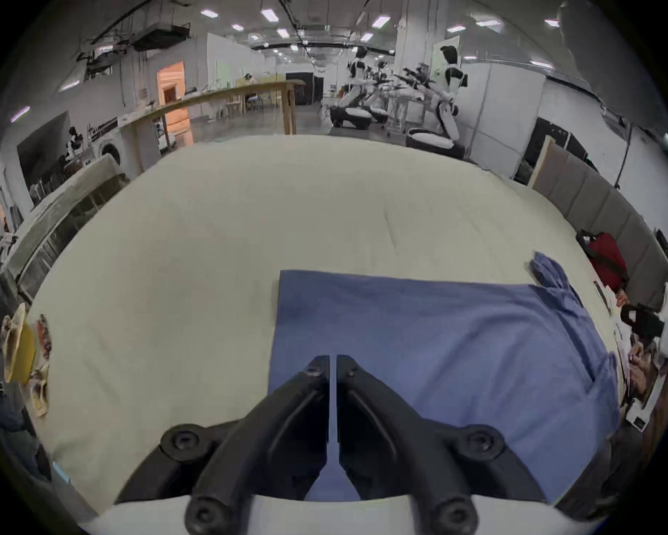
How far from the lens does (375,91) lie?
3345mm

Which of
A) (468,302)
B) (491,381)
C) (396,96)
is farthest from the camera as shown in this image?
(396,96)

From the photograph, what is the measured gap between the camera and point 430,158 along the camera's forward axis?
702mm

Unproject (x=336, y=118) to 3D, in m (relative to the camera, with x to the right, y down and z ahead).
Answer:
(0.049, -2.486, 2.872)

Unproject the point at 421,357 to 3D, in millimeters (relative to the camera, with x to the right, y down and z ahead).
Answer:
(86, 88, 178)

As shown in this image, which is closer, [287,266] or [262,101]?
[287,266]

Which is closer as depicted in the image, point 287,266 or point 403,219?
point 287,266

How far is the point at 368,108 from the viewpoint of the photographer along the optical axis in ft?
11.198

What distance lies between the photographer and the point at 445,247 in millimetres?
299

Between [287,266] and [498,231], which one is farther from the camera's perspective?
[498,231]

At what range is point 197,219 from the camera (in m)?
0.310

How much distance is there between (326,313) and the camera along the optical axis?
0.674 ft

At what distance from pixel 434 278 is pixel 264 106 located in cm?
707.5

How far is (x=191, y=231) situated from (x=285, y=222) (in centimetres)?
16.2

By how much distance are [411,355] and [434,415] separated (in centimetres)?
6.3

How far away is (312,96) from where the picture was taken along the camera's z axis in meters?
5.674

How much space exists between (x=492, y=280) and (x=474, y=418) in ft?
0.690

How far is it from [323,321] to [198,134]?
5459 millimetres

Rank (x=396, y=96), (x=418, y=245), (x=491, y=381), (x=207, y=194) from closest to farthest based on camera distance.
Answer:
(x=491, y=381) → (x=418, y=245) → (x=207, y=194) → (x=396, y=96)

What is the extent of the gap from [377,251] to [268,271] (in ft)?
0.481

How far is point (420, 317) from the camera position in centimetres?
21.0

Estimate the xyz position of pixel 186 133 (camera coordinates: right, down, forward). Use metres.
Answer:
(-3.811, -3.486, 3.651)

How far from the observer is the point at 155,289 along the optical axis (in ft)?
0.668
